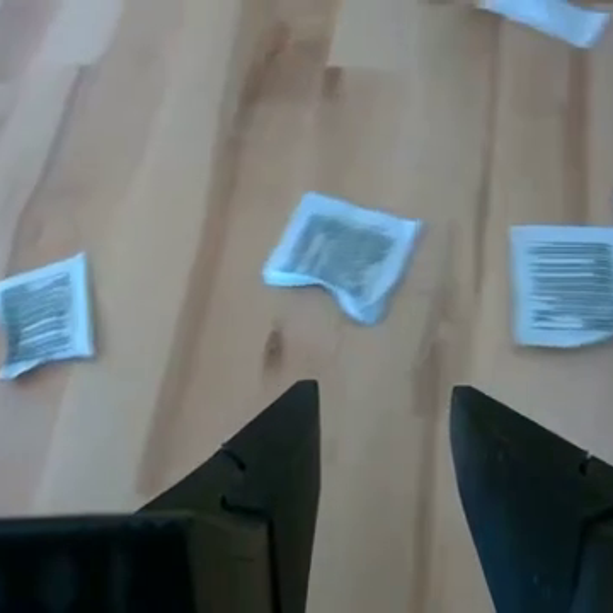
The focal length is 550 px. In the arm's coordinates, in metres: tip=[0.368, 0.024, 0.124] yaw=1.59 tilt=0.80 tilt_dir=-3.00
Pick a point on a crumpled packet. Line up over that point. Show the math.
Crumpled packet: pixel (344, 252)
Going straight down, the gripper lands at: (406, 486)
Gap right in the image ≈ -0.022 m
Gap up in the image ≈ 0.100 m
Image right, in the arm's axes = (cos(yaw), sin(yaw)) = (cos(1.59), sin(1.59)) = (-0.019, 1.000)
Image up, in the arm's axes = (-sin(yaw), cos(yaw)) = (-1.000, -0.019)
Move = gap right × image right + gap up × image up = -0.022 × (-0.019, 1.000) + 0.100 × (-1.000, -0.019) = (-0.100, -0.024) m
Target = tip + move = (0.368, 0.024) + (-0.100, -0.024) = (0.268, 0.000) m
Distance to move = √((-0.100)² + (-0.024)²) = 0.103 m
Lined up before moving (within 0.02 m)? 0.103 ≥ 0.02, so no
